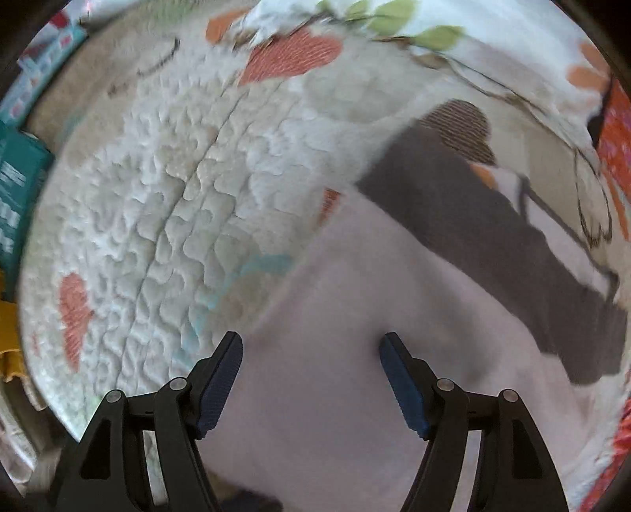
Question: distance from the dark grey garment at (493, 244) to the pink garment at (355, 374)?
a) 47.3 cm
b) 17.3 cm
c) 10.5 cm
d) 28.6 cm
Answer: c)

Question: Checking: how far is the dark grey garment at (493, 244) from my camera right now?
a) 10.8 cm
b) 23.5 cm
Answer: a)

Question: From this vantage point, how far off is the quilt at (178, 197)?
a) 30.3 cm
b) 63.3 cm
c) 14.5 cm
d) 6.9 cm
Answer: c)

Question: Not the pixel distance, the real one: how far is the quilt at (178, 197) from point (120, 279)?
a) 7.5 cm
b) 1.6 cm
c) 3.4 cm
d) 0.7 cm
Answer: a)

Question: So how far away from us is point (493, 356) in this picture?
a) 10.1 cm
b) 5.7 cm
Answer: a)

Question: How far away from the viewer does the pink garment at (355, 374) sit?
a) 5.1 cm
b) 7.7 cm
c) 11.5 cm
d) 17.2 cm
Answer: c)

